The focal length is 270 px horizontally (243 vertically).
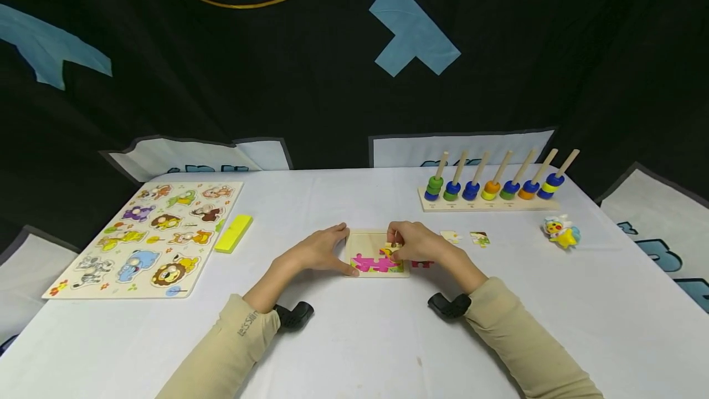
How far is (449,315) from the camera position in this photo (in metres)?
0.376

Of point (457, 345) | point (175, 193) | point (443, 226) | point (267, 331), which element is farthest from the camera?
point (175, 193)

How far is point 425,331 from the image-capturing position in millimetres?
381

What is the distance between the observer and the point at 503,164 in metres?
0.516

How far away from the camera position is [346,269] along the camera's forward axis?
43.8cm

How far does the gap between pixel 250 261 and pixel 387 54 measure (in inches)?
18.12

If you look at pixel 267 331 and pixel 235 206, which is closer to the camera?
pixel 267 331

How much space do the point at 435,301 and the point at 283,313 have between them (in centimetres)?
21.4

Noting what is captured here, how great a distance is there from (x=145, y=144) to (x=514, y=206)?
2.612 feet

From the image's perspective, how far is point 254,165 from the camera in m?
0.644

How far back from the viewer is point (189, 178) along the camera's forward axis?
0.636 m

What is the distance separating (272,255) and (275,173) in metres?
0.262

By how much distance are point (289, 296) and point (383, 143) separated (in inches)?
15.87

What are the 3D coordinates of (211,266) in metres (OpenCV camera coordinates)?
(-0.256, 0.128, 0.457)

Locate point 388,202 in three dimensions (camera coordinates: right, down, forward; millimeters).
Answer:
(58, 8, 582)

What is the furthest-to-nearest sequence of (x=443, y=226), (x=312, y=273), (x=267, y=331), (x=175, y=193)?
(x=175, y=193) → (x=443, y=226) → (x=312, y=273) → (x=267, y=331)

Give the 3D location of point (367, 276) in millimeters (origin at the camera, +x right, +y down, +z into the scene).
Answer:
(9, 143, 444)

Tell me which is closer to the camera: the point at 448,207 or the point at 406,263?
the point at 406,263

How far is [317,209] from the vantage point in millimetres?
563

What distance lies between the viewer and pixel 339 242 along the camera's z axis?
0.496 meters

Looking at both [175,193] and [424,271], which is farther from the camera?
[175,193]

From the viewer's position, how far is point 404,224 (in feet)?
1.406

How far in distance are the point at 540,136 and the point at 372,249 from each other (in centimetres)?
48.8
